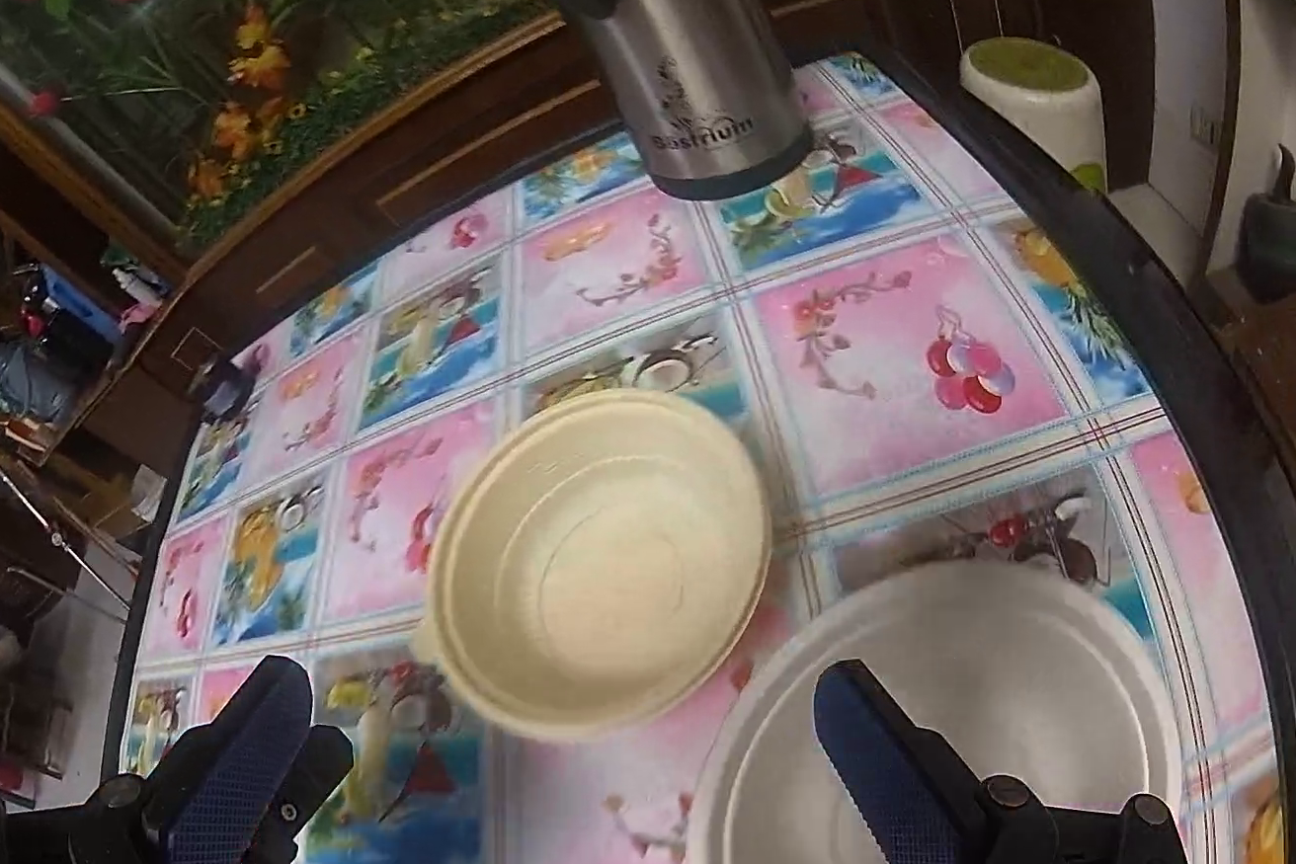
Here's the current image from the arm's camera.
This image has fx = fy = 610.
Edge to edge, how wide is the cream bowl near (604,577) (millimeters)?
Roughly 143 mm.
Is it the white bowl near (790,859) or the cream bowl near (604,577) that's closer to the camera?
That would be the white bowl.
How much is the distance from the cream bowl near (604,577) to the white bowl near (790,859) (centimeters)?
I get 14.8 cm.
